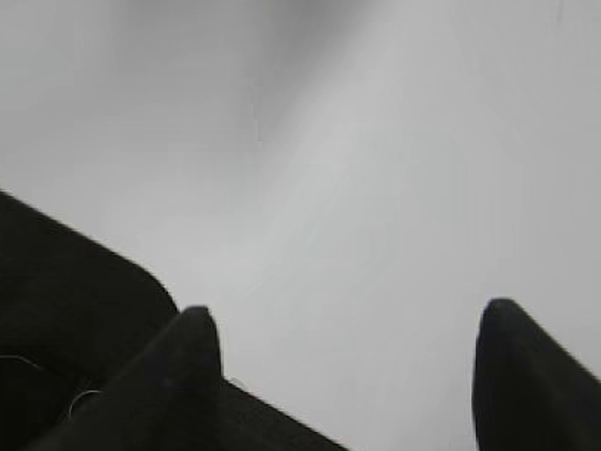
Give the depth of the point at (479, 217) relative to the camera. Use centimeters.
32.6 centimeters or so.
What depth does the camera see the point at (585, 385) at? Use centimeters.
8.9 centimeters, roughly.
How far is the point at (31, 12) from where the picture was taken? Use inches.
Its depth is about 14.4 inches.
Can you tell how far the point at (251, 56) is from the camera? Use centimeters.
35.4 centimeters, roughly.
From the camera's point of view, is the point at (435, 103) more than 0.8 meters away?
no
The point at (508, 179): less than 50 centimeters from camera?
yes
